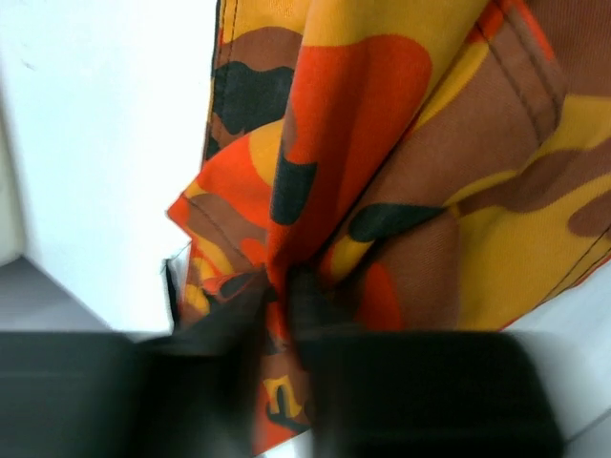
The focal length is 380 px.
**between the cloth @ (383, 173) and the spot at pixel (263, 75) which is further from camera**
the spot at pixel (263, 75)

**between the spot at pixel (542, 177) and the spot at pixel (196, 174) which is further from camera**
the spot at pixel (196, 174)

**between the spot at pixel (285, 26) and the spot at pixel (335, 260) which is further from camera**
the spot at pixel (285, 26)

